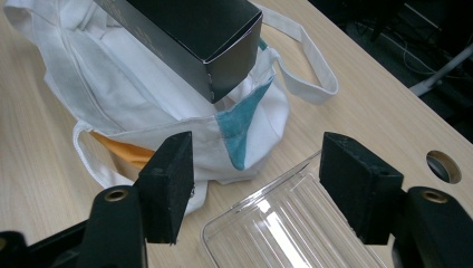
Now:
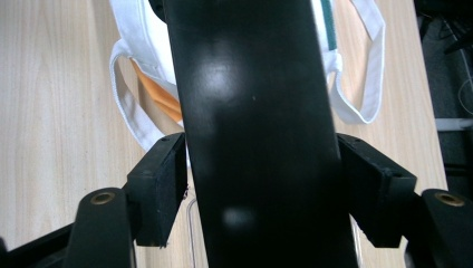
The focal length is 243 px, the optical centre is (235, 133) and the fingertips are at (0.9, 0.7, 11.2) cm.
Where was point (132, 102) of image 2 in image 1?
[109, 173]
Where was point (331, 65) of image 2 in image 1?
[270, 57]
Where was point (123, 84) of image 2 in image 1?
[95, 160]
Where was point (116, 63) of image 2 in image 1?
[79, 139]
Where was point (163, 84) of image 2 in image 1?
[129, 136]
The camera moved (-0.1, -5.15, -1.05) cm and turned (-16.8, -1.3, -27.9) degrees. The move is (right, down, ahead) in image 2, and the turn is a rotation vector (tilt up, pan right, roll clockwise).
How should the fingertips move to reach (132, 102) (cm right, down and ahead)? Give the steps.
In image 1: (109, 173)
Lens distortion: small
Corrected for the turn = (109, 173) rotated by (16.8, 1.3, 27.9) degrees = (125, 40)
Disparity in y = 40 - 102 = -62 px
Pixels from centre = 40 - 133 = -93 px
Depth = (focal length * move down - pixels from centre * move ahead) / disparity = (243 * (-5.15) - (-93) * (-1.05)) / (-62) = (-1251.45 - 97.65) / (-62) = -1349.1 / (-62) = 21.8 cm
Right of the camera = (x - centre x) * depth / focal length = (132 - 235) * 21.8 / 243 = -9.2 cm
Down from the camera = (y - centre y) * depth / focal length = (102 - 133) * 21.8 / 243 = -2.8 cm
From the fingertips = (right, down, depth) - fingertips = (-9.2, -2.8, 21.8) - (0.9, 0.7, 11.2) = (-10.1, -3.5, 10.6) cm
Would closing now pinch that exact spot? no
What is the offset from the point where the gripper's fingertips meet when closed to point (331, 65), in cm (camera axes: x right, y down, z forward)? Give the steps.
In image 1: (270, 57)
Lens distortion: small
Corrected for the turn = (270, 57) rotated by (16.8, 1.3, 27.9) degrees = (335, 3)
Disparity in y = 3 - 65 = -62 px
Pixels from centre = 3 - 133 = -130 px
Depth = (focal length * move down - pixels from centre * move ahead) / disparity = (243 * (-5.15) - (-130) * (-1.05)) / (-62) = (-1251.45 - 136.5) / (-62) = -1387.95 / (-62) = 22.4 cm
Right of the camera = (x - centre x) * depth / focal length = (331 - 235) * 22.4 / 243 = 8.8 cm
Down from the camera = (y - centre y) * depth / focal length = (65 - 133) * 22.4 / 243 = -6.3 cm
From the fingertips = (right, down, depth) - fingertips = (8.8, -6.3, 22.4) - (0.9, 0.7, 11.2) = (7.9, -7.0, 11.2) cm
Would closing now pinch that exact spot? no
